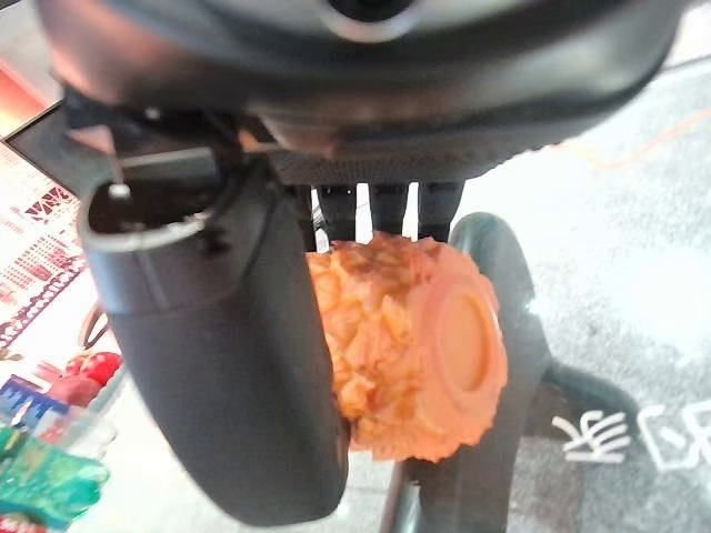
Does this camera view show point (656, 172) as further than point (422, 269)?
Yes

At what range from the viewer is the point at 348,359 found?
0.091 meters

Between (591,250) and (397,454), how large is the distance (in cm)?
15.0

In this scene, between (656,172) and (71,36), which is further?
(656,172)

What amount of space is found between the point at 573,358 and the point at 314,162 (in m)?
0.142

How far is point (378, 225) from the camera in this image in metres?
0.129

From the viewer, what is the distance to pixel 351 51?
4.2 centimetres

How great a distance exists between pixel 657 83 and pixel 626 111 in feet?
0.084

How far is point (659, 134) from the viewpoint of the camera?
18.7cm

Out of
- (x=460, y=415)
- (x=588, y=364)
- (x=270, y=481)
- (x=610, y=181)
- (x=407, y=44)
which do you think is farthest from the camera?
(x=610, y=181)

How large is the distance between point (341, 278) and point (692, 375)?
12.4cm

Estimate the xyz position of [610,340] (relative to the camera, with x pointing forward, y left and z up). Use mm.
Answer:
(140, -106, -26)

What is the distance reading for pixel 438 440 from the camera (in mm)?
93

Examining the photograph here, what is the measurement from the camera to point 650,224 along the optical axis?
159mm

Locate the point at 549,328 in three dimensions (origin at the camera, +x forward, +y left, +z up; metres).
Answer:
(0.163, -0.094, -0.024)

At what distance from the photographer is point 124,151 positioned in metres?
0.050

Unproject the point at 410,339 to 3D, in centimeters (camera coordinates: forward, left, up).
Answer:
(8.8, -1.4, -1.6)

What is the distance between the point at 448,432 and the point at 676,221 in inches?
5.87

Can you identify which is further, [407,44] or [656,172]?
[656,172]

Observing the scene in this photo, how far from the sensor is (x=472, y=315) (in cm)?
10.4

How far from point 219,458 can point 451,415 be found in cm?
6.1

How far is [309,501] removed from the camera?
0.076 metres

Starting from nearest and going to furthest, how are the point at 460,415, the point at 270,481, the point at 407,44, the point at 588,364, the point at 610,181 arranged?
the point at 407,44, the point at 270,481, the point at 460,415, the point at 588,364, the point at 610,181
